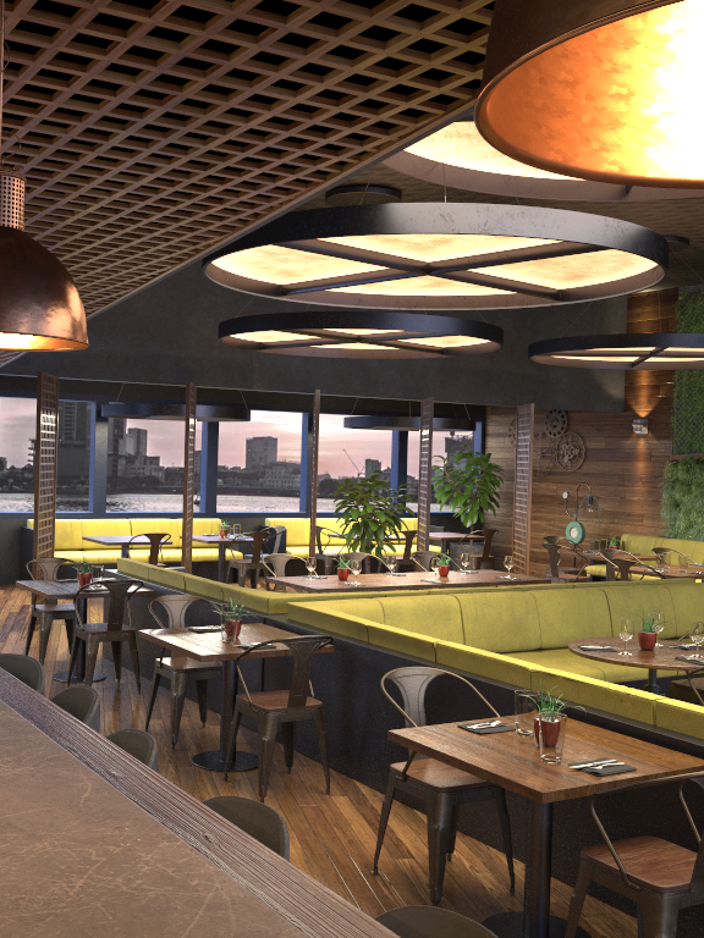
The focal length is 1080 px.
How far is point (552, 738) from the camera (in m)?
4.058
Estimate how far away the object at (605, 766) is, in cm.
403.9
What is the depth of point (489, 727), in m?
4.601
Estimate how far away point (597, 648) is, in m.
6.663
